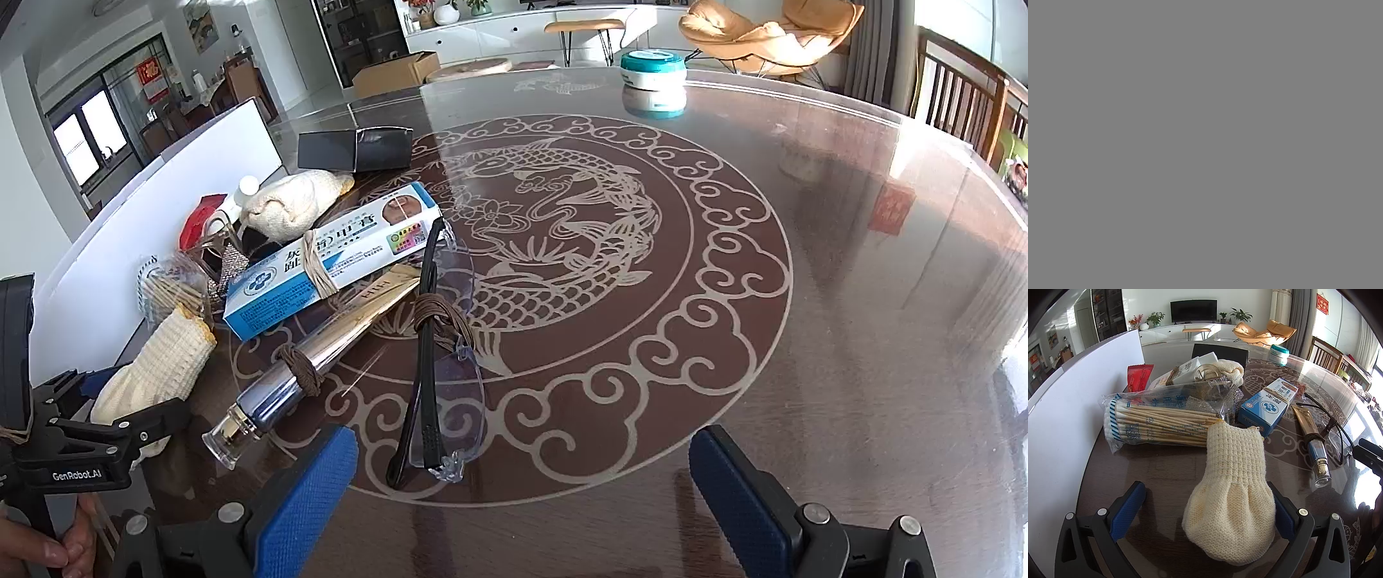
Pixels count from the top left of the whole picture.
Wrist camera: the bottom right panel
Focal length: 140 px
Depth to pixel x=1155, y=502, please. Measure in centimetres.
Approximately 10.4 centimetres.

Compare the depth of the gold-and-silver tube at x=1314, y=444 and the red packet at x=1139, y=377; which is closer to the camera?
That would be the gold-and-silver tube.

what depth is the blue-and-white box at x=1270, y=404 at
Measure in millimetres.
139 millimetres or so.

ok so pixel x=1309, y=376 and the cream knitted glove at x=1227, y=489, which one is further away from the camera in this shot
Pixel x=1309, y=376 sits farther back.

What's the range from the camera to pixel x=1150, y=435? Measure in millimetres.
Its depth is about 121 millimetres.

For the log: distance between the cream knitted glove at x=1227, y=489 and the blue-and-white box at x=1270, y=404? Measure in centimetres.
I'd say 11.3 centimetres.

